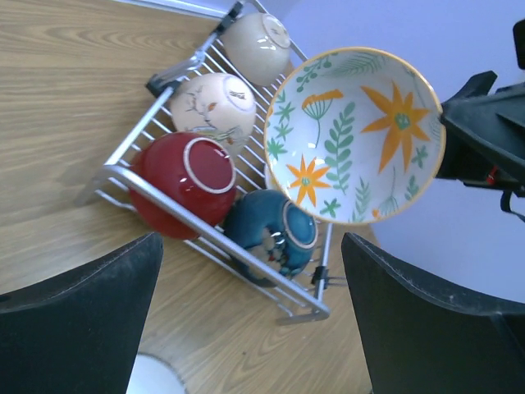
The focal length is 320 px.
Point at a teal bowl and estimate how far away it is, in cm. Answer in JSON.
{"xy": [270, 230], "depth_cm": 34.9}
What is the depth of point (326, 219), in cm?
24.3
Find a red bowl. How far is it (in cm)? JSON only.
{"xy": [184, 185], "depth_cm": 29.1}
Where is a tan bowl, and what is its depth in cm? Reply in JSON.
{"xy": [258, 44], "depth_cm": 47.8}
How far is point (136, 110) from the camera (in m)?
0.405
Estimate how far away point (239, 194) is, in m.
0.477
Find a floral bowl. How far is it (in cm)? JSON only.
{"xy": [354, 136], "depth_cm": 25.4}
